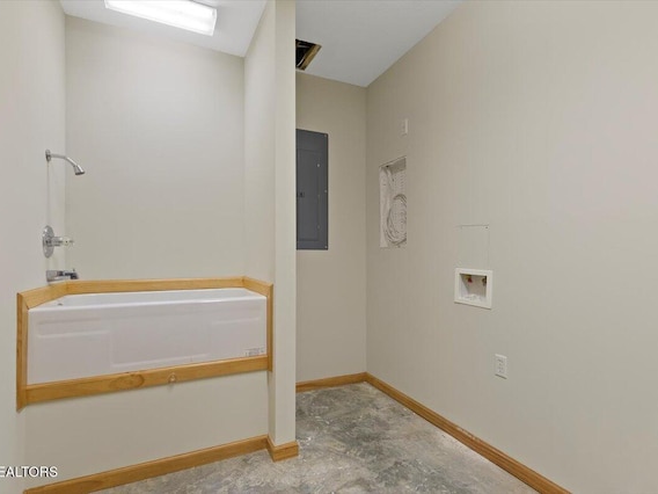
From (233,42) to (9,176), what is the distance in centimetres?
165

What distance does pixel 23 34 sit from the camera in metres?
1.41

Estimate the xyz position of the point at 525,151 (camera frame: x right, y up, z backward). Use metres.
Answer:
(0.96, 0.47, -1.62)

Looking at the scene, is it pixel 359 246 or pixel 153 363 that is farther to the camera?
pixel 359 246

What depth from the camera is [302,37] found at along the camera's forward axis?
2.24m

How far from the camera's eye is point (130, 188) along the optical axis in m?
2.16

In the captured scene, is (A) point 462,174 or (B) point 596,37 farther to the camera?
(A) point 462,174

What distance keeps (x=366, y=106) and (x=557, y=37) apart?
1.64m

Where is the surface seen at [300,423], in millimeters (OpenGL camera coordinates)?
(-186, -1154, -2120)

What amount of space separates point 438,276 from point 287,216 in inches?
41.9

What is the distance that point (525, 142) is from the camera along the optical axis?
5.30ft

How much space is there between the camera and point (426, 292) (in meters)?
2.23

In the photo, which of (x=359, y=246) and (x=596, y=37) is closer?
(x=596, y=37)

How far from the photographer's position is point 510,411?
1673 millimetres

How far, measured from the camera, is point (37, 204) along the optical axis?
1.57 meters

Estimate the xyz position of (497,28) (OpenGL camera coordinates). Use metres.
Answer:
(0.90, 1.16, -1.75)

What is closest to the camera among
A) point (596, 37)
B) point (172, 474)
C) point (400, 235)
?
point (596, 37)

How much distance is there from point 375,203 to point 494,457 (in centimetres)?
187

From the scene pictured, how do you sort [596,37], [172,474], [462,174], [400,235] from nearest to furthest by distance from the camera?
[596,37]
[172,474]
[462,174]
[400,235]

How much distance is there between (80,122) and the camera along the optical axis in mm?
2027

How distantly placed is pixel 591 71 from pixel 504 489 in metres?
1.88

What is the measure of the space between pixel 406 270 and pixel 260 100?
155 cm

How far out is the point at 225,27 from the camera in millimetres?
2107
